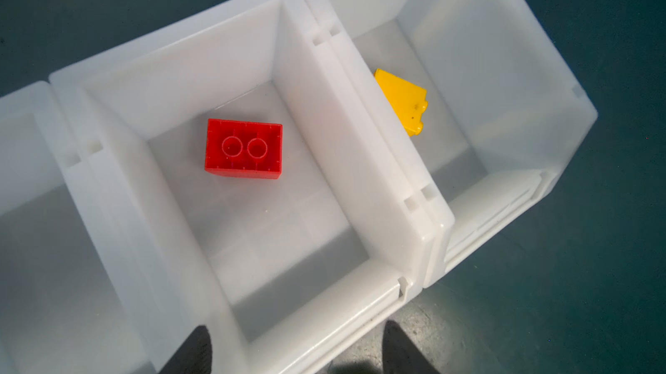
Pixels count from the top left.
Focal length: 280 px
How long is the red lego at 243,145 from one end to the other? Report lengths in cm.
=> 4.8
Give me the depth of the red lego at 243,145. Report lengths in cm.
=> 17.6
